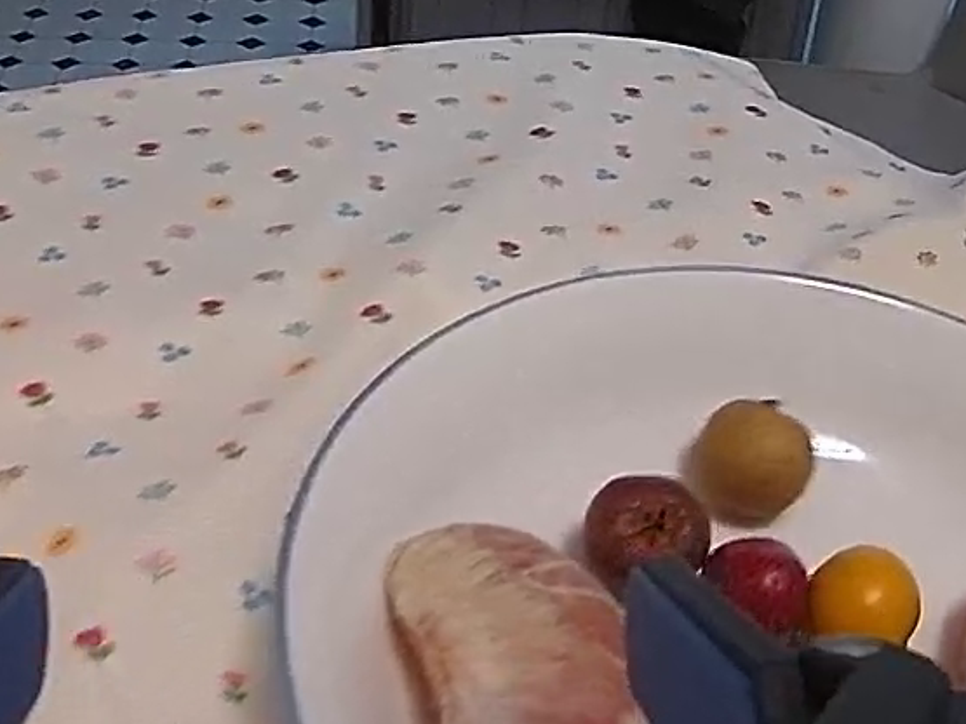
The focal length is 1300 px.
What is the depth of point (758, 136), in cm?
43.8
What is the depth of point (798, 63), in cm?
119.5
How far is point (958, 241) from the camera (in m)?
0.366
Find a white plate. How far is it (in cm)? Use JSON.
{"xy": [959, 451], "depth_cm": 27.8}
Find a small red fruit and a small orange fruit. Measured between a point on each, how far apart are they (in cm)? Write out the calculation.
Small red fruit: at (639, 514), depth ~ 25.2 cm
Small orange fruit: at (862, 592), depth ~ 23.6 cm
Gap in the image plane ~ 4.5 cm
Depth gap = 25.2 - 23.6 = 1.6 cm
Distance = sqrt(gap in the image plane**2 + depth gap**2) = sqrt(4.5**2 + 1.6**2) = 4.8 cm
